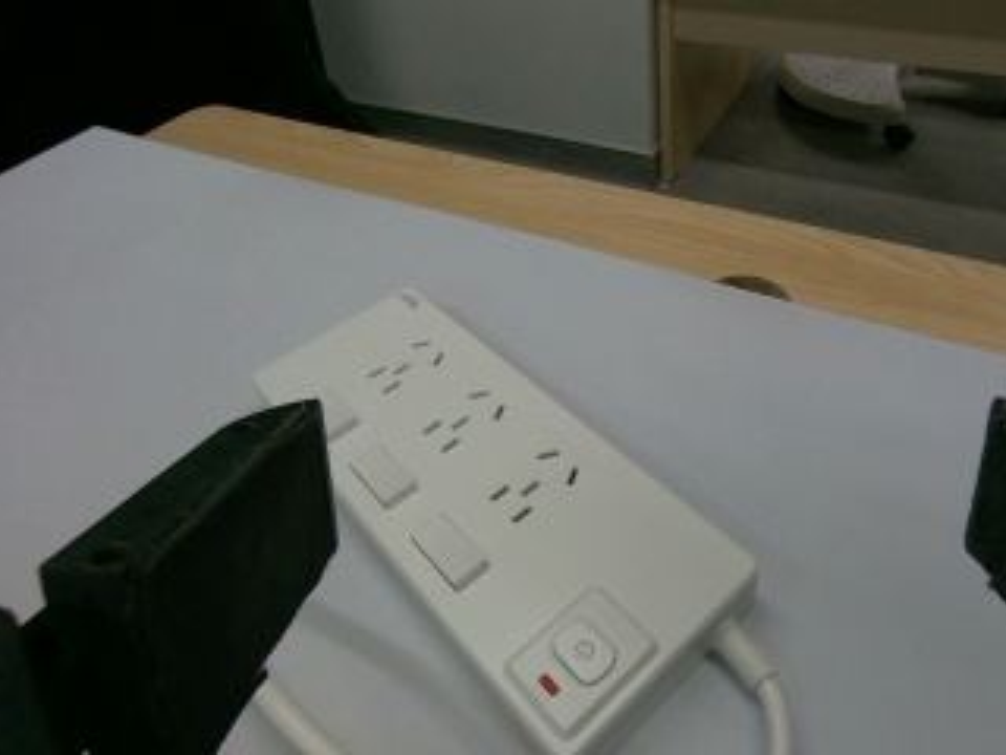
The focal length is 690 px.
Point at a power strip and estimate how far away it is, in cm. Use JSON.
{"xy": [580, 580], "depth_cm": 21.9}
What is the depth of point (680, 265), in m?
0.404
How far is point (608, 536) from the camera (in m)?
0.229
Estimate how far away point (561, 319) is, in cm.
34.5
